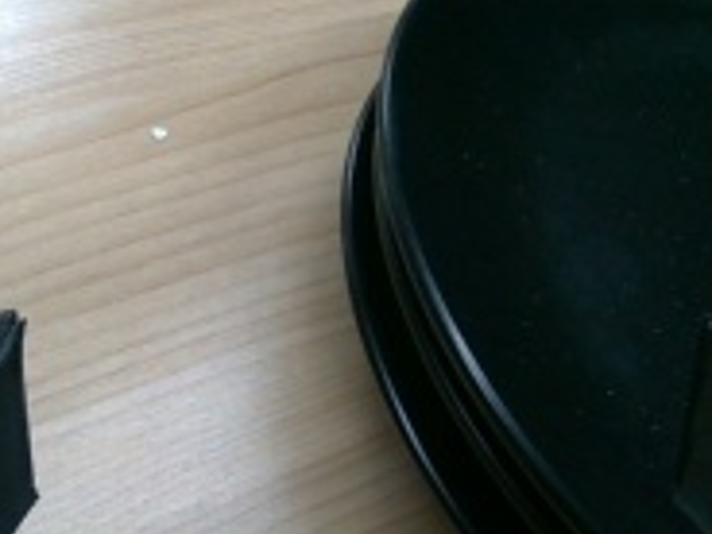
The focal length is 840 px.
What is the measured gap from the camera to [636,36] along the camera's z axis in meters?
0.230

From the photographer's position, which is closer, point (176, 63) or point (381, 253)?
point (381, 253)

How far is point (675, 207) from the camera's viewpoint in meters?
0.209

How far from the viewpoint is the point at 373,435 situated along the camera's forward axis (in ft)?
0.562

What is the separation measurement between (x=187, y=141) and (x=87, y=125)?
24 millimetres

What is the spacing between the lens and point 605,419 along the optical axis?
165 mm

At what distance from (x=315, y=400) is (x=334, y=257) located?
0.128 feet

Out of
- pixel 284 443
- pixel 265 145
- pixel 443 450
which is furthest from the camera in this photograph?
pixel 265 145

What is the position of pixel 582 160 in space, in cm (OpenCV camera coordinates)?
(5.3, -2.5, 20.5)

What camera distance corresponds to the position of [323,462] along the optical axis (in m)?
0.164

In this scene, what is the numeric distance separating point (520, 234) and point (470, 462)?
60 millimetres

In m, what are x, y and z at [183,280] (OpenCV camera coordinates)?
(-0.038, 0.003, 0.181)

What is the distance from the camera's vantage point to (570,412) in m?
0.160

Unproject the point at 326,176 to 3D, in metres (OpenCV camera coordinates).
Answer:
(-0.008, -0.022, 0.212)

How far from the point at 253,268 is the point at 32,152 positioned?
58mm

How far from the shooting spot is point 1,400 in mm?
87

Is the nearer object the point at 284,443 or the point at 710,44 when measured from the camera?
the point at 284,443

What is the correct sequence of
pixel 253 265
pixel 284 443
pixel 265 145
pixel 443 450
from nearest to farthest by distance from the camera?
pixel 443 450, pixel 284 443, pixel 253 265, pixel 265 145

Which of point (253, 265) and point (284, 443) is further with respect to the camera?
point (253, 265)

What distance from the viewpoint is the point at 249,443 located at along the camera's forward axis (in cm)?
16.2

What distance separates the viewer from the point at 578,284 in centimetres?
18.5

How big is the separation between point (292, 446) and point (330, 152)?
3.29 inches

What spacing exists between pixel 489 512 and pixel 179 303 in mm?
78
